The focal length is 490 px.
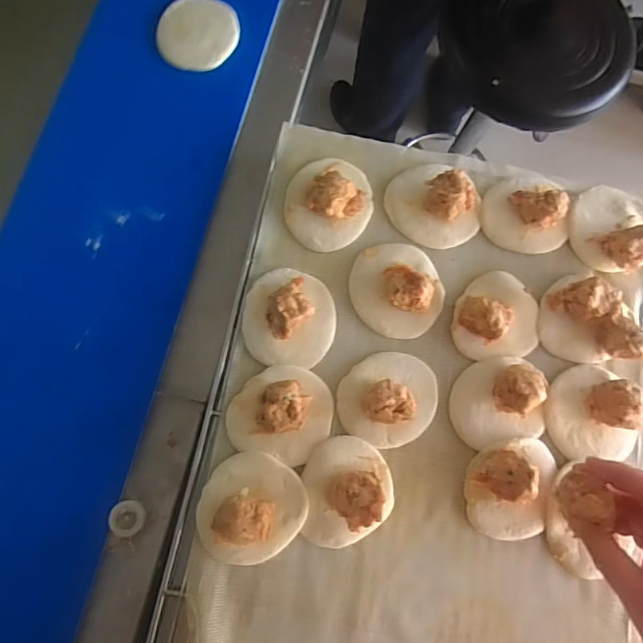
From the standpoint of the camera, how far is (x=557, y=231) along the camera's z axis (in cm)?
49.8

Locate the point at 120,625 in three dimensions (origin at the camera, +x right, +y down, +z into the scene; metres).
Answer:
(-0.183, 0.276, 0.444)

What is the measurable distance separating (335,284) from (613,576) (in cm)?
30.6

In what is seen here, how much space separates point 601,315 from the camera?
1.501ft

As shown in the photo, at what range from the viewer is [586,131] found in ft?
5.056

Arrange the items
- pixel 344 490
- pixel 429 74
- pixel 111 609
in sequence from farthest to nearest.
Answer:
1. pixel 429 74
2. pixel 111 609
3. pixel 344 490

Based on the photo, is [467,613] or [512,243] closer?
[467,613]

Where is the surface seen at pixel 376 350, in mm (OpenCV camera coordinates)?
(51, 27, 460)

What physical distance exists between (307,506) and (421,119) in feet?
4.037

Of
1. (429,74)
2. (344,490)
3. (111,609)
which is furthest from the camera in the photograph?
(429,74)

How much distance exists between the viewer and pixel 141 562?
45.0cm

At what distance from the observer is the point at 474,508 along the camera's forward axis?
1.436 feet

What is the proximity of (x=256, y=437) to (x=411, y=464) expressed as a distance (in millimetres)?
142

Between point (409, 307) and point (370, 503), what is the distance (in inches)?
6.73

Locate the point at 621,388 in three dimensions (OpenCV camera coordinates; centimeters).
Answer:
(26.4, 5.9, 43.8)

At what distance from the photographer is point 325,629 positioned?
0.413 m

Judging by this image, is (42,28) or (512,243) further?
(42,28)

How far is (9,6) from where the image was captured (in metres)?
1.272

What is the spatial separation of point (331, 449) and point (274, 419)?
0.060 metres

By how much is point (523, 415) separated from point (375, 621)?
0.709 feet

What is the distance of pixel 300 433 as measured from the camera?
1.421 feet

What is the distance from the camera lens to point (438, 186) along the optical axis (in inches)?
18.48

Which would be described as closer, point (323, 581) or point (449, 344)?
point (323, 581)
